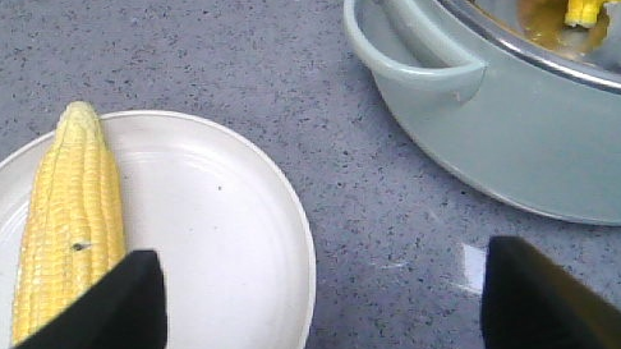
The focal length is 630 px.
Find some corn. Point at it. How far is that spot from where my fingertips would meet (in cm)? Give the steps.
Where the fingertips would meet: at (323, 283), depth: about 12.0 cm
Corn: at (74, 232), depth: about 30.1 cm
Ahead = object depth - fingertip depth = 30.1 - 12.0 = 18.1 cm
Right of the fingertips: about -11.7 cm
Down from the fingertips: about 2.0 cm
Total distance = sqrt(ahead^2 + right^2 + down^2) = sqrt(18.1^2 + (-11.7)^2 + 2.0^2) = 21.6 cm
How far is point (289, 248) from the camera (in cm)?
33.3
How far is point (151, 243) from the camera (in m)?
0.345
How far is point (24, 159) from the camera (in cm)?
35.2
